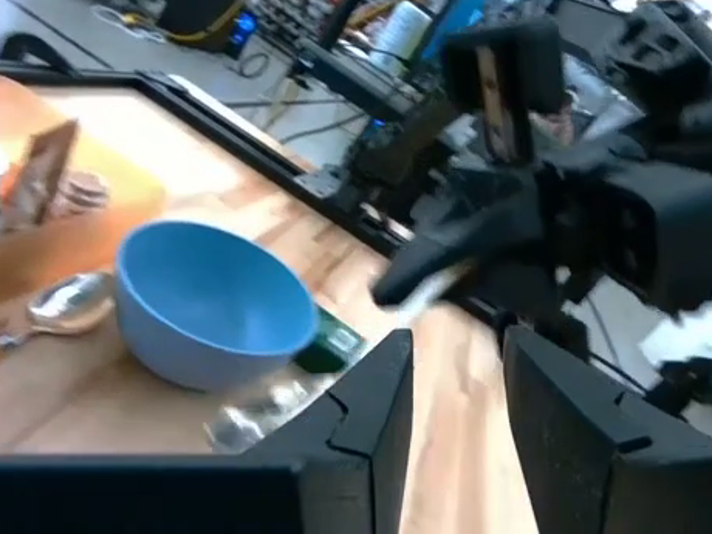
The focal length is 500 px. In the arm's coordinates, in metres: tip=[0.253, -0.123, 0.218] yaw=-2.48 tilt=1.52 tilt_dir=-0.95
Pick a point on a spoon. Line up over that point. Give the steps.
Spoon: at (67, 310)
Going straight down, the gripper lands: below the picture
Offset right in the picture ≈ -0.145 m
Offset up in the picture ≈ 0.201 m
Picture right, in the arm's axes = (cos(yaw), sin(yaw)) = (cos(-2.48), sin(-2.48)) = (-0.789, -0.614)
Picture up, in the arm's axes = (-sin(yaw), cos(yaw)) = (0.614, -0.789)
Move = offset right × picture right + offset up × picture up = -0.145 × (-0.789, -0.614) + 0.201 × (0.614, -0.789) = (0.238, -0.070) m
New position = tip + move = (0.253, -0.123) + (0.238, -0.070) = (0.491, -0.193) m
Length of the move = √(0.238² + (-0.070)²) = 0.248 m
Lined up to begin with (within 0.02 m)? 0.248 ≥ 0.02, so no
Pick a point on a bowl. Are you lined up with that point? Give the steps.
Bowl: at (219, 318)
Going straight down, the gripper lands: below the picture
Offset right in the picture ≈ -0.060 m
Offset up in the picture ≈ 0.266 m
Picture right, in the arm's axes = (cos(yaw), sin(yaw)) = (cos(-2.48), sin(-2.48)) = (-0.789, -0.614)
Picture up, in the arm's axes = (-sin(yaw), cos(yaw)) = (0.614, -0.789)
Move = offset right × picture right + offset up × picture up = -0.060 × (-0.789, -0.614) + 0.266 × (0.614, -0.789) = (0.211, -0.173) m
New position = tip + move = (0.253, -0.123) + (0.211, -0.173) = (0.464, -0.296) m
Length of the move = √(0.211² + (-0.173)²) = 0.273 m
Lined up (within 0.02 m)? 0.273 ≥ 0.02, so no
